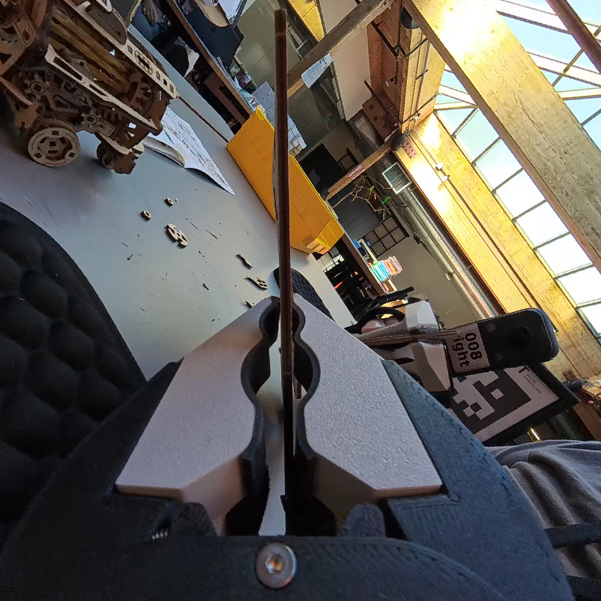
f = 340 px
The thin plywood parts sheet near (282, 151) and the assembled wooden model near (48, 55) sit about 13.8 cm from each other.
The thin plywood parts sheet near (282, 151) sits 9.8 cm from the camera.
Ranking the assembled wooden model near (48, 55) and the grey table near (127, 264) by depth, the farther comes out as the grey table.
The vector from point (528, 69) to the grey table near (127, 264) has a length of 531.0 cm.
The distance of point (41, 453) from point (266, 537) is about 7.7 cm.
The image puts point (266, 537) at a depth of 5.0 cm.
From the viewpoint of this photo, point (41, 453) is 8.8 cm away.
The distance between the camera and point (103, 410) comes out to 11.1 cm.
